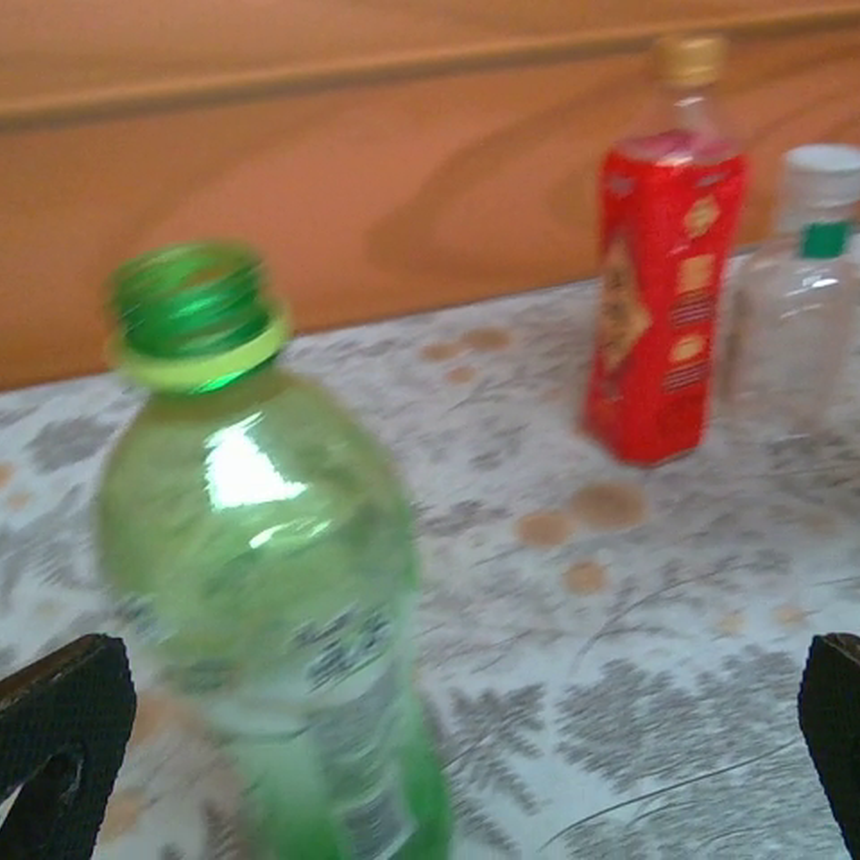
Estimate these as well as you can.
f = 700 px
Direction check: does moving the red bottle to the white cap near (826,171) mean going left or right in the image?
right
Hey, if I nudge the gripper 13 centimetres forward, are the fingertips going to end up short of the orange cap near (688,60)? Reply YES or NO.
YES.
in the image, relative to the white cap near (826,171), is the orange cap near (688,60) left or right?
left
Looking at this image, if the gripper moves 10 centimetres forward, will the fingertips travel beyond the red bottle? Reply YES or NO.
NO.
